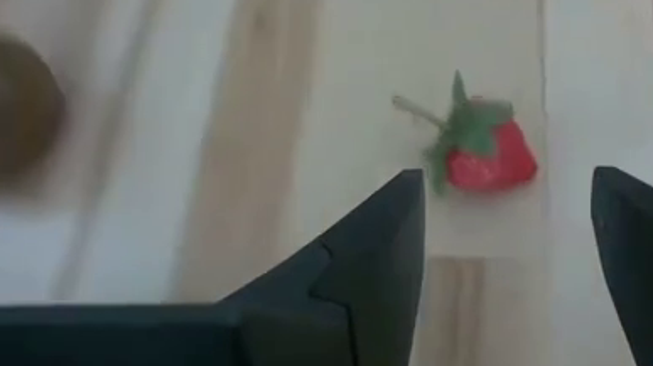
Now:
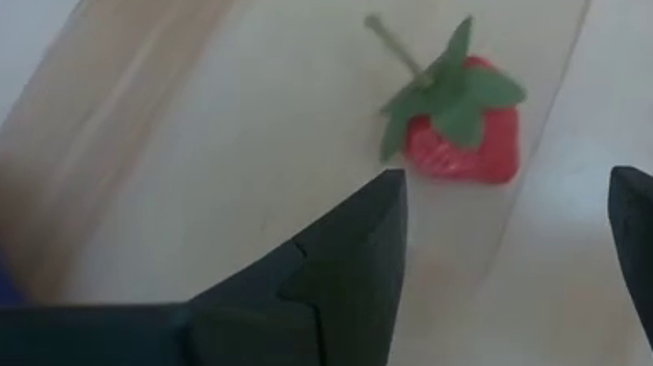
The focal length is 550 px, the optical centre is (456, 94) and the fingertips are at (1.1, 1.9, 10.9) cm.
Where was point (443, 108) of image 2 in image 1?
[463, 137]
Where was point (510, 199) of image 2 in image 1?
[543, 191]
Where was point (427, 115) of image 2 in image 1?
[455, 146]
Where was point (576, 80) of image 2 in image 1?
[553, 85]
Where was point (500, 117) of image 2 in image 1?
[505, 128]
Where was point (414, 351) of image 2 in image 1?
[504, 346]
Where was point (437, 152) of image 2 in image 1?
[472, 169]
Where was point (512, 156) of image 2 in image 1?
[527, 154]
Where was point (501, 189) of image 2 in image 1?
[533, 184]
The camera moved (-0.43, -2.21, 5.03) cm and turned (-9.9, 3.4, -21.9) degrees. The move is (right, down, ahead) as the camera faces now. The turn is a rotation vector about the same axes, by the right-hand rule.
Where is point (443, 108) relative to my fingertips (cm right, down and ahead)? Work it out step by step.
In image 1: (463, 137)
Lens distortion: small
Without the rotation = (463, 137) rotated by (9.9, -3.4, 21.9) degrees = (432, 37)
Parallax in y = 37 - 108 = -71 px
Pixels from centre = 37 - 94 = -57 px
Depth = (focal length · move down - pixels from centre · move ahead) / parallax = (550 · (-2.21) - (-57) · 5.03) / (-71) = (-1215.5 - (-286.71)) / (-71) = -928.79 / (-71) = 13.1 cm
Right of the camera = (x - centre x) · depth / focal length = (443 - 456) · 13.1 / 550 = -0.3 cm
Down from the camera = (y - centre y) · depth / focal length = (108 - 94) · 13.1 / 550 = 0.3 cm
From the fingertips = (right, down, depth) - fingertips = (-0.3, 0.3, 13.1) - (1.1, 1.9, 10.9) = (-1.4, -1.6, 2.2) cm
Would the fingertips close on that exact spot? no
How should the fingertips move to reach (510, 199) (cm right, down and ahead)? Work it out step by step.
In image 1: (543, 191)
Lens distortion: small
Without the rotation = (543, 191) rotated by (9.9, -3.4, 21.9) degrees = (486, 116)
Parallax in y = 116 - 199 = -83 px
Pixels from centre = 116 - 94 = 22 px
Depth = (focal length · move down - pixels from centre · move ahead) / parallax = (550 · (-2.21) - 22 · 5.03) / (-83) = (-1215.5 - 110.66) / (-83) = -1326.16 / (-83) = 16.0 cm
Right of the camera = (x - centre x) · depth / focal length = (510 - 456) · 16.0 / 550 = 1.6 cm
Down from the camera = (y - centre y) · depth / focal length = (199 - 94) · 16.0 / 550 = 3.1 cm
From the fingertips = (right, down, depth) - fingertips = (1.6, 3.1, 16.0) - (1.1, 1.9, 10.9) = (0.5, 1.2, 5.1) cm
Would the fingertips close on that exact spot? no
